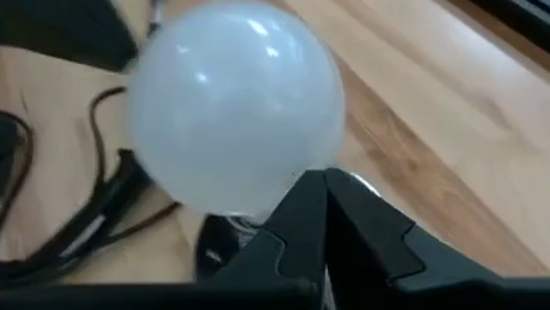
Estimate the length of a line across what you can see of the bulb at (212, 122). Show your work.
Physical span ≈ 6.1 cm
Opposite edges: (148, 173), (317, 40)
Span in the image = sqrt((317 - 148)^2 + (173 - 40)^2) = 215 px
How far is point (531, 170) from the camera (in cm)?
23.3
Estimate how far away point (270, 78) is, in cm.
11.8
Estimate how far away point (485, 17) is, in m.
0.309
